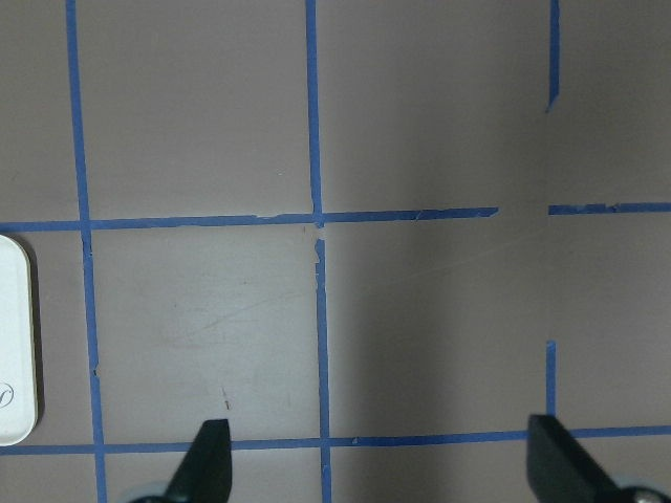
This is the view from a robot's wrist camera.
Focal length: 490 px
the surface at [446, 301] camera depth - 50.8cm.
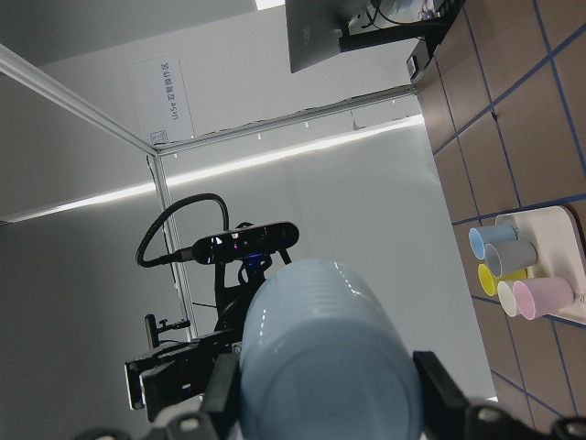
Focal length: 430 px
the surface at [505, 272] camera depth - 89.8cm.
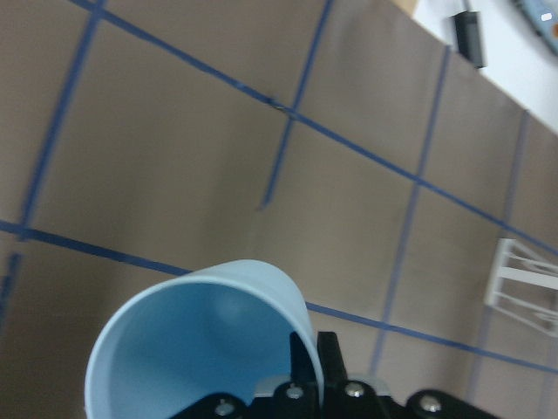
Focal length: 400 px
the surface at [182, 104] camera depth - 46.4cm.
